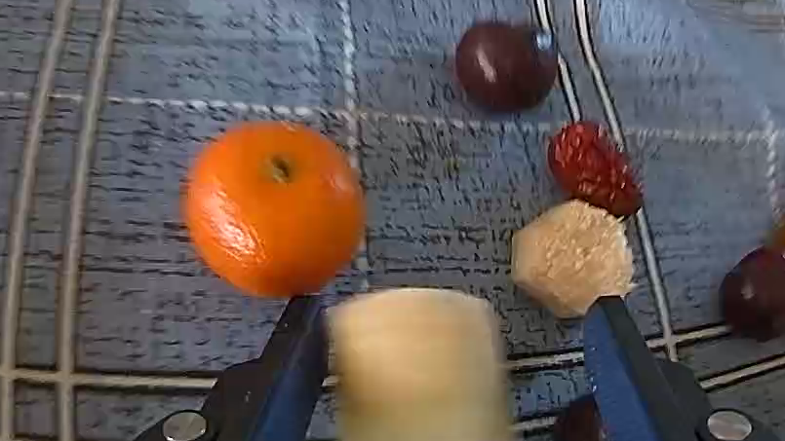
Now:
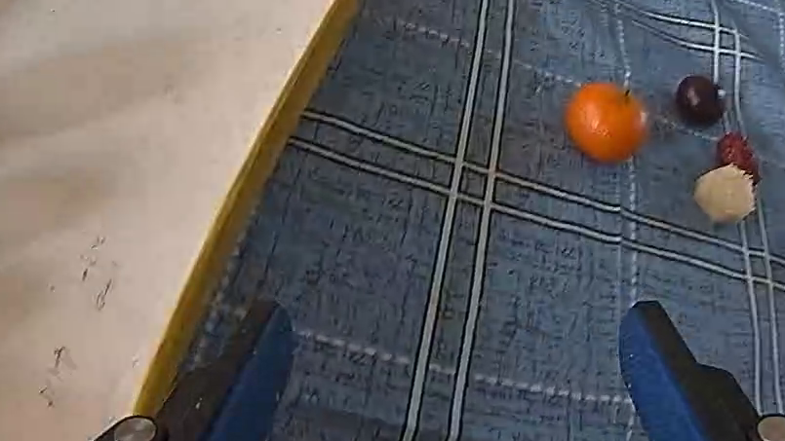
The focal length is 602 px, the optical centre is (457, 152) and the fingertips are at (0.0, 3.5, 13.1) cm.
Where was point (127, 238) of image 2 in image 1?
out of view
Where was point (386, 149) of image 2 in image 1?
out of view
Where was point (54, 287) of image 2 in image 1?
out of view
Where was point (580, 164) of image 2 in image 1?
[241, 303]
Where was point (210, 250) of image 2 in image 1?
out of view
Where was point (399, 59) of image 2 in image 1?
out of view
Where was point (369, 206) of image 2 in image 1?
out of view
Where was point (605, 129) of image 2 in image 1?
[251, 243]
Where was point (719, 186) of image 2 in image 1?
[557, 253]
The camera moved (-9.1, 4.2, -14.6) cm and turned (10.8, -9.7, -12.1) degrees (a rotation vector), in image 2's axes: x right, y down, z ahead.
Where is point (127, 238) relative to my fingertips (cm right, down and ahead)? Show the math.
Match in image 1: out of view, so can't triangulate
Depth by eye ≈ 17.9 cm
Right of the camera ≈ -11.1 cm
Down from the camera ≈ 2.9 cm
From the fingertips = (right, down, depth) − fingertips = (-11.1, 2.9, 17.9) − (0.0, 3.5, 13.1) = (-11.1, -0.6, 4.8) cm
Would closing now pinch that exact spot? no
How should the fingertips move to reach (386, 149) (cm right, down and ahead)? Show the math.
Match in image 1: out of view, so can't triangulate
Depth by eye ≈ 24.0 cm
Right of the camera = (x − centre x) × depth ÷ focal length = (386 − 457) × 24.0 ÷ 602 = -2.8 cm
Down from the camera = (y − centre y) × depth ÷ focal length = (149 − 152) × 24.0 ÷ 602 = -0.1 cm
From the fingertips = (right, down, depth) − fingertips = (-2.8, -0.1, 24.0) − (0.0, 3.5, 13.1) = (-2.8, -3.6, 10.9) cm
Would closing now pinch that exact spot? no
